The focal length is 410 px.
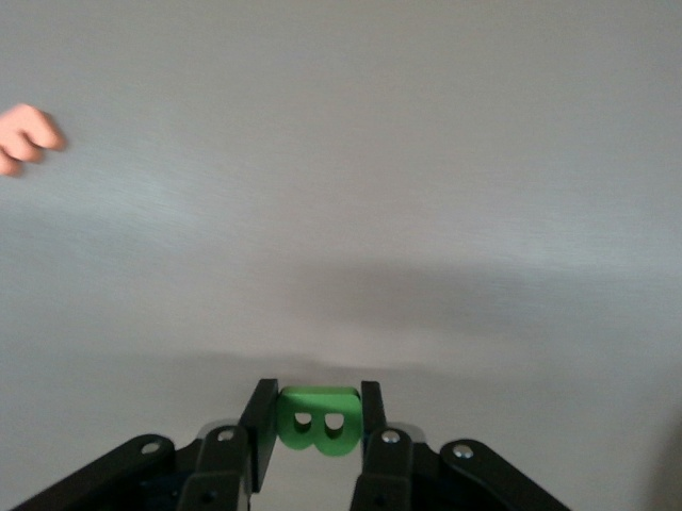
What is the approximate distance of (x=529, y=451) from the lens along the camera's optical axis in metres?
0.209

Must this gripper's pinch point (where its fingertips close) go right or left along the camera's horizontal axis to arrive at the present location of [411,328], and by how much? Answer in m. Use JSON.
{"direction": "right", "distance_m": 0.044}

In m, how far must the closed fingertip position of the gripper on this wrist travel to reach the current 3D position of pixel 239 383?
0.054

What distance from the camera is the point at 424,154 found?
0.202 m

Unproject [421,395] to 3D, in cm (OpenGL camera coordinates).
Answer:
(3.8, -6.7, -20.5)

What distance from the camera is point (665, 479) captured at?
21.4cm

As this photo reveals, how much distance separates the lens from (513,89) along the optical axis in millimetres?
204

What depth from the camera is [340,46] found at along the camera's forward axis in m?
0.198

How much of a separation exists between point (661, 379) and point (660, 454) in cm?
3.9

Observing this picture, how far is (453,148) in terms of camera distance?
0.664ft

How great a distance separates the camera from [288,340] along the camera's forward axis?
0.200 m

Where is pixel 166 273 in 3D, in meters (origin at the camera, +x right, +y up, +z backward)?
(-0.085, -0.006, -0.196)

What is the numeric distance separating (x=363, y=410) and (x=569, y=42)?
203 millimetres

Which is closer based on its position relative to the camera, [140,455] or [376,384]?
[140,455]

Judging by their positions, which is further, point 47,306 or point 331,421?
point 47,306

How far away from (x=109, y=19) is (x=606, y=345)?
0.291 metres

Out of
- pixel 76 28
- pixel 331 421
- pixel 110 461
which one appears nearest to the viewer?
pixel 110 461

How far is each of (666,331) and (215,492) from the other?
0.231m

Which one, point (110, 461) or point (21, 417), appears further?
point (21, 417)

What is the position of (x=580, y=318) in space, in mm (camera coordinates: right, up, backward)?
(120, -30, -209)

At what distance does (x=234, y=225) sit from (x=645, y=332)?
0.215 meters

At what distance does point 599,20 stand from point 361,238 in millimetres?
162

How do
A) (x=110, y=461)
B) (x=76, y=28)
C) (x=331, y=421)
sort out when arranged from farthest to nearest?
(x=76, y=28)
(x=331, y=421)
(x=110, y=461)

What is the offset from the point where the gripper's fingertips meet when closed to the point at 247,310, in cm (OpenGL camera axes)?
(-3.6, 3.8, -3.4)

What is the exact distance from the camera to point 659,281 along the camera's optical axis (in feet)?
0.692

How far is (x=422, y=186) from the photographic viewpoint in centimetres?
20.2

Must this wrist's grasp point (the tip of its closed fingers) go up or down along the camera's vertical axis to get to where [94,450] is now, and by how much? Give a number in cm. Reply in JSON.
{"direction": "down", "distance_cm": 2.9}
